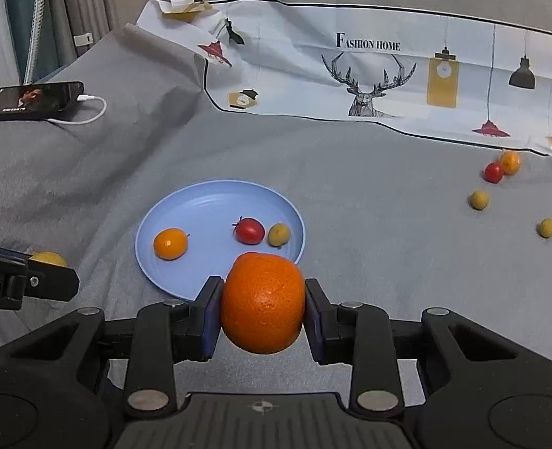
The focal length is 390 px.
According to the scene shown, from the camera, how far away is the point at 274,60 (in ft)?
2.37

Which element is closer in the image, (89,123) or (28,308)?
(28,308)

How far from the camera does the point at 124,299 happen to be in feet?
1.27

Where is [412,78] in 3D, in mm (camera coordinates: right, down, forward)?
(262, -274, 674)

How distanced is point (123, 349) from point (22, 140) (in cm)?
38.8

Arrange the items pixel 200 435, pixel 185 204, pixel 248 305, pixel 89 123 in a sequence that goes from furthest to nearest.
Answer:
1. pixel 185 204
2. pixel 89 123
3. pixel 248 305
4. pixel 200 435

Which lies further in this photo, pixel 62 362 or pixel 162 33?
pixel 162 33

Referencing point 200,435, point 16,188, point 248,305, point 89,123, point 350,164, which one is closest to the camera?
point 200,435

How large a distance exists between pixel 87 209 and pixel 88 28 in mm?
736

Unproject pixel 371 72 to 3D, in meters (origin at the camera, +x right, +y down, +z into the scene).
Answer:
(0.185, -0.288, 0.691)

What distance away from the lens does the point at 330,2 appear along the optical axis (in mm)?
635

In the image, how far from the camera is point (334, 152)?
1.920ft

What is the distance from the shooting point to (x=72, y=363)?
66 millimetres

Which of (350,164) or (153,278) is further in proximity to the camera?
(350,164)

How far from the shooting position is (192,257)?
433 millimetres

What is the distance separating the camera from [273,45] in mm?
704

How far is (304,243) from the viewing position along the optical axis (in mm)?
457

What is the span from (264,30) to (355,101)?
0.740 feet

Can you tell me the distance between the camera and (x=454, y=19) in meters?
0.58

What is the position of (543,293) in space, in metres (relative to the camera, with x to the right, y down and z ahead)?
(0.312, 0.086, 0.373)

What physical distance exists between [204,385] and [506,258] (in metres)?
0.37

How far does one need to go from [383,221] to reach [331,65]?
37.9 cm

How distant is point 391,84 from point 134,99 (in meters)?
0.48
